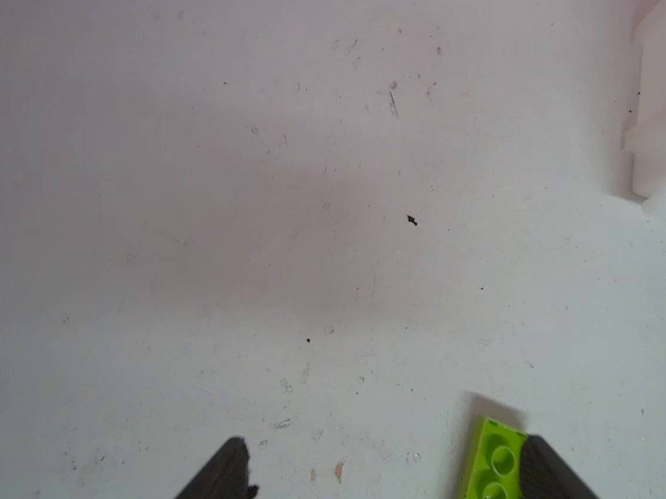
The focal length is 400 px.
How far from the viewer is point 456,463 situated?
20.3cm

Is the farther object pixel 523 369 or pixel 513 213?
pixel 513 213

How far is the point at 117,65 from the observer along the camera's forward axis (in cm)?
24.7

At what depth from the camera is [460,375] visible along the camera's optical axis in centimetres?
21.3

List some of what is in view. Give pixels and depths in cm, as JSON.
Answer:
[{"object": "lime green brick", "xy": [486, 495], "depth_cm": 19.2}]

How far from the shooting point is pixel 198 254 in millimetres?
223

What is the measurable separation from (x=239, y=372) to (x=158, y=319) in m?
0.048

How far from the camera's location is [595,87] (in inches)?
10.24

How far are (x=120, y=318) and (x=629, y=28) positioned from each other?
390 millimetres

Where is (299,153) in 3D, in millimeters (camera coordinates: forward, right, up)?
(239, -18, 54)

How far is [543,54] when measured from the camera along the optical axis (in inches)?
10.41

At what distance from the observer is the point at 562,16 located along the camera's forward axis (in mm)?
273

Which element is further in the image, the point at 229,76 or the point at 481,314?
the point at 229,76

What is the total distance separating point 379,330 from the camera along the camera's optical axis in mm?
217

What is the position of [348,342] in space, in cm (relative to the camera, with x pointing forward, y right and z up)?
(21.5, 1.0, -4.6)

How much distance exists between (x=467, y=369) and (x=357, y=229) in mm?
96

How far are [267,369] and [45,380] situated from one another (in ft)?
0.328

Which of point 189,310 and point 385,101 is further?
point 385,101
